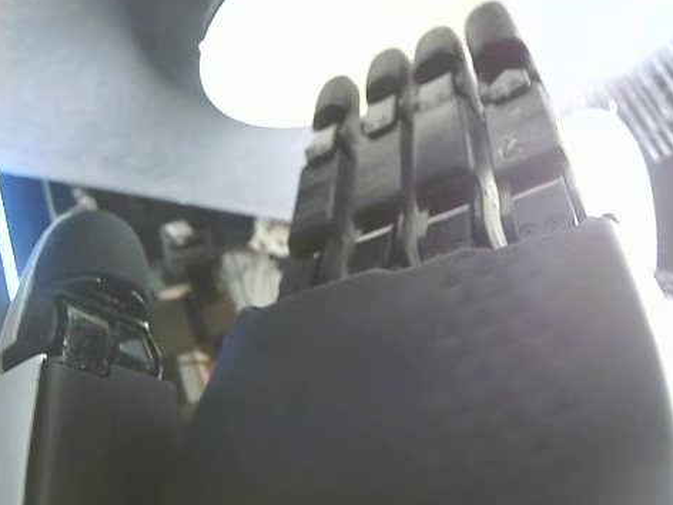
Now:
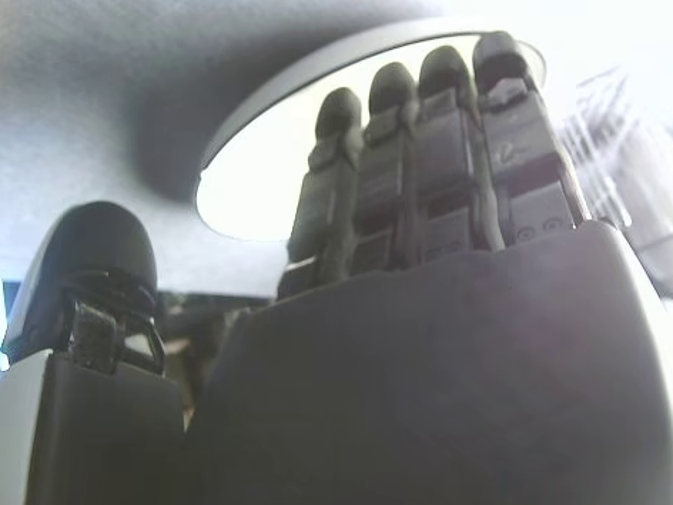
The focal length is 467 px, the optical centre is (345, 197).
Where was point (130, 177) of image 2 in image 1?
[125, 52]
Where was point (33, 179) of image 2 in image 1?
[28, 47]
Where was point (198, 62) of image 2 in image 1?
out of view
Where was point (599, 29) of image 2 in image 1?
out of view
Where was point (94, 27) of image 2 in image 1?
out of view
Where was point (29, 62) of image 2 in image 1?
out of view
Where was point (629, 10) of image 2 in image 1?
out of view
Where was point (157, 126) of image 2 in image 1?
out of view
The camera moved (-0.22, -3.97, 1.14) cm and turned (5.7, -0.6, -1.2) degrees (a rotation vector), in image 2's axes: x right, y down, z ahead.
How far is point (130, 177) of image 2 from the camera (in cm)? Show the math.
Same point in image 1: (125, 52)
Lens distortion: small
With the camera's turn undone = (125, 52) rotated by (-5.7, 0.6, 1.2) degrees = (139, 98)
Shift in y = 98 - 177 = -79 px
Pixels from centre = 98 - 197 = -99 px
Depth = (focal length * move down - pixels from centre * move ahead) / shift = (467 * (-3.97) - (-99) * 1.14) / (-79) = (-1853.99 - (-112.86)) / (-79) = -1741.13 / (-79) = 22.0 cm
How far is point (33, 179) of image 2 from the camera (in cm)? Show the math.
Same point in image 1: (28, 47)
Lens distortion: small
With the camera's turn undone = (28, 47) rotated by (-5.7, 0.6, 1.2) degrees = (46, 91)
Shift in y = 91 - 179 = -88 px
Pixels from centre = 91 - 197 = -106 px
Depth = (focal length * move down - pixels from centre * move ahead) / shift = (467 * (-3.97) - (-106) * 1.14) / (-88) = (-1853.99 - (-120.84)) / (-88) = -1733.15 / (-88) = 19.7 cm
